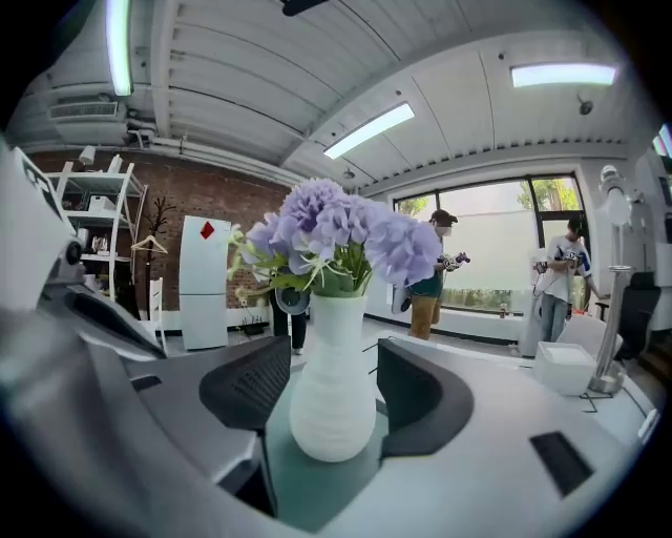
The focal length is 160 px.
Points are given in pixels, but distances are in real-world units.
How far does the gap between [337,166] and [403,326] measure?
3.159m

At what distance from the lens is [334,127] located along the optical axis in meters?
1.732

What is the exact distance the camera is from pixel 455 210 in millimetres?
2320

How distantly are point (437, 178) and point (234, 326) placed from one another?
13.710ft

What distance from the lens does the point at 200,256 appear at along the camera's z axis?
144.1 centimetres

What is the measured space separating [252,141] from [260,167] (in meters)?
0.451

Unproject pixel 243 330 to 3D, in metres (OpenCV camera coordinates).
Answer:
(-1.440, 1.032, 2.209)

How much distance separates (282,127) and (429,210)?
9.029 ft

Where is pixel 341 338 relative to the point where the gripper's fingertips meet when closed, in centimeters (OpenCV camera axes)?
(1.3, 1.0, 2.3)

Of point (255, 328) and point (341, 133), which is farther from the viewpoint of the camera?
point (255, 328)

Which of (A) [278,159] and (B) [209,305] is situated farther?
(A) [278,159]

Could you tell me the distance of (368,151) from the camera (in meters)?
2.186

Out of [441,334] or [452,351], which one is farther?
[441,334]

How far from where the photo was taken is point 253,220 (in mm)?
2389

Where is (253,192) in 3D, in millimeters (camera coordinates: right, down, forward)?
(-1344, -1206, 2351)

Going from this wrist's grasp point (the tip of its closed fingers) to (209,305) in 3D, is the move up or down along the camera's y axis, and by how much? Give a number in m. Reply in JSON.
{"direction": "down", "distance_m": 0.410}

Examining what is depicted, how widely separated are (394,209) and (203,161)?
11.439ft

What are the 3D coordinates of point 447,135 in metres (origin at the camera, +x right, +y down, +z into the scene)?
(1.559, -1.788, 1.532)

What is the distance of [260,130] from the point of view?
1709mm

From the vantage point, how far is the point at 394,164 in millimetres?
2431

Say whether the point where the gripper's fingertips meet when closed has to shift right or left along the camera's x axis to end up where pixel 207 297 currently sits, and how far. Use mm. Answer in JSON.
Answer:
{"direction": "left", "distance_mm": 1443}

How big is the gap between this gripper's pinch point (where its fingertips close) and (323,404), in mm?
74

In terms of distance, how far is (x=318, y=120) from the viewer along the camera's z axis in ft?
5.223

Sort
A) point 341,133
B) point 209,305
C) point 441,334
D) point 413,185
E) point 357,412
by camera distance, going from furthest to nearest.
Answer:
point 413,185
point 441,334
point 341,133
point 209,305
point 357,412

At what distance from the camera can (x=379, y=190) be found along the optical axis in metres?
3.050

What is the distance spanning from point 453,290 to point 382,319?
4.650 feet

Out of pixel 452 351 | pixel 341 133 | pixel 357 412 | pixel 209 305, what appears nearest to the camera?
pixel 357 412
